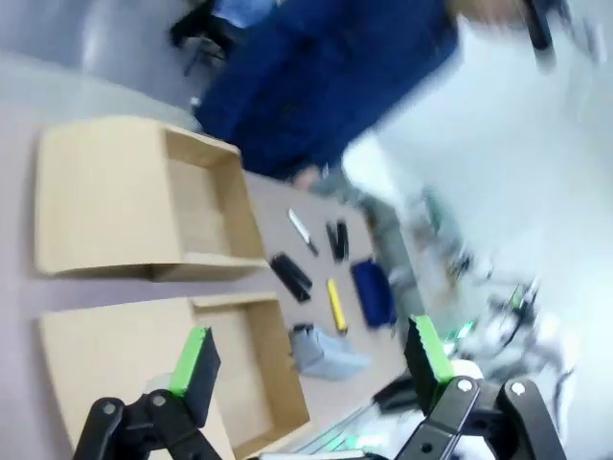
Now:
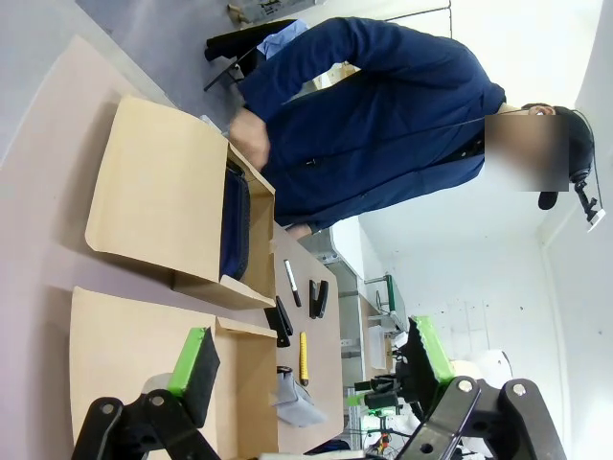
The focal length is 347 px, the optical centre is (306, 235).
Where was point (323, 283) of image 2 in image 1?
[339, 224]
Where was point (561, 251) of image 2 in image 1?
[594, 125]
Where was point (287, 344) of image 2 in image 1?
[308, 297]
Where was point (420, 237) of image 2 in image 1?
[450, 146]
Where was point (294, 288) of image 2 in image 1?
[306, 238]
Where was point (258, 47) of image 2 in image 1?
[217, 15]
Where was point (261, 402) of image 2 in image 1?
[280, 368]
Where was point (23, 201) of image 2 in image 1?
out of view
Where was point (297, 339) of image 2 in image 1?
[323, 289]
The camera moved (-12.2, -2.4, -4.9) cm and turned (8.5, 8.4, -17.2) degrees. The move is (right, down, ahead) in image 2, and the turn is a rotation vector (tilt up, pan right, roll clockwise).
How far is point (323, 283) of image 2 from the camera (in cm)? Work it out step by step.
In image 1: (339, 224)
Lens distortion: small
With the camera's turn undone = (339, 224) rotated by (-8.5, -8.4, 17.2) degrees = (283, 278)
Disparity in x = 283 - 323 = -40 px
Pixels from centre = 283 - 306 = -23 px
Depth = (focal length · move right - pixels from centre · move ahead) / disparity = (347 · (-12.2) - (-23) · (-4.9)) / (-40) = (-4233.4 - 112.7) / (-40) = -4346.1 / (-40) = 108.7 cm
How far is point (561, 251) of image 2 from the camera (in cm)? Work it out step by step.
In image 1: (594, 125)
Lens distortion: too large to triangulate
Depth by eye ≈ 308.6 cm
